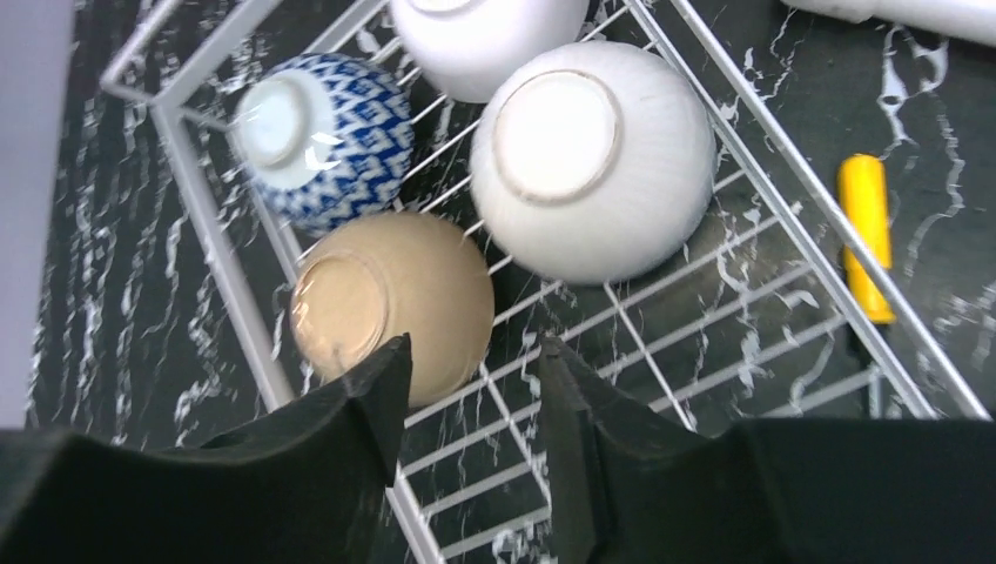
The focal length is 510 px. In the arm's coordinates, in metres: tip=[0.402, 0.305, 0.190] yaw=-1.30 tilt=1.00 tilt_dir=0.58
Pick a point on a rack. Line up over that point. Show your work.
Rack: pixel (645, 343)
Going straight down, the gripper lands at: (605, 330)
Gap right in the image ≈ 0.023 m
Gap up in the image ≈ -0.007 m
Image right, in the arm's axes = (cos(yaw), sin(yaw)) = (cos(-1.30), sin(-1.30)) = (0.267, -0.964)
Image up, in the arm's axes = (-sin(yaw), cos(yaw)) = (0.964, 0.267)
Move = gap right × image right + gap up × image up = 0.023 × (0.267, -0.964) + (-0.007) × (0.964, 0.267) = (-0.001, -0.024) m
Goal = tip + move = (0.402, 0.305) + (-0.001, -0.024) = (0.401, 0.281) m
Distance to move = √((-0.001)² + (-0.024)²) = 0.024 m
Lined up before moving (within 0.02 m)? 0.024 ≥ 0.02, so no
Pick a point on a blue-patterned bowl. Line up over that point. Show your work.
Blue-patterned bowl: pixel (323, 135)
Going straight down, the gripper lands at: (605, 330)
Gap right in the image ≈ -0.130 m
Gap up in the image ≈ 0.108 m
Image right, in the arm's axes = (cos(yaw), sin(yaw)) = (cos(-1.30), sin(-1.30)) = (0.267, -0.964)
Image up, in the arm's axes = (-sin(yaw), cos(yaw)) = (0.964, 0.267)
Move = gap right × image right + gap up × image up = -0.130 × (0.267, -0.964) + 0.108 × (0.964, 0.267) = (0.069, 0.154) m
Goal = tip + move = (0.402, 0.305) + (0.069, 0.154) = (0.471, 0.459) m
Distance to move = √(0.069² + 0.154²) = 0.169 m
Lined up before moving (within 0.02 m)? 0.169 ≥ 0.02, so no
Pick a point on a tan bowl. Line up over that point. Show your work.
Tan bowl: pixel (396, 279)
Going straight down, the gripper lands at: (605, 330)
Gap right in the image ≈ -0.076 m
Gap up in the image ≈ 0.027 m
Image right, in the arm's axes = (cos(yaw), sin(yaw)) = (cos(-1.30), sin(-1.30)) = (0.267, -0.964)
Image up, in the arm's axes = (-sin(yaw), cos(yaw)) = (0.964, 0.267)
Move = gap right × image right + gap up × image up = -0.076 × (0.267, -0.964) + 0.027 × (0.964, 0.267) = (0.006, 0.080) m
Goal = tip + move = (0.402, 0.305) + (0.006, 0.080) = (0.408, 0.385) m
Distance to move = √(0.006² + 0.080²) = 0.080 m
Lined up before moving (within 0.02 m)? 0.080 ≥ 0.02, so no
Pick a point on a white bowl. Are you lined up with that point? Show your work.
White bowl: pixel (592, 155)
Going straight down, the gripper lands at: (605, 330)
Gap right in the image ≈ 0.022 m, ignoring height (the point only appears left of the landing spot because of the viewpoint)
Gap up in the image ≈ 0.071 m
Image right, in the arm's axes = (cos(yaw), sin(yaw)) = (cos(-1.30), sin(-1.30)) = (0.267, -0.964)
Image up, in the arm's axes = (-sin(yaw), cos(yaw)) = (0.964, 0.267)
Move = gap right × image right + gap up × image up = 0.022 × (0.267, -0.964) + 0.071 × (0.964, 0.267) = (0.074, -0.002) m
Goal = tip + move = (0.402, 0.305) + (0.074, -0.002) = (0.476, 0.303) m
Distance to move = √(0.074² + (-0.002)²) = 0.074 m
Lined up (within 0.02 m)? 0.074 ≥ 0.02, so no
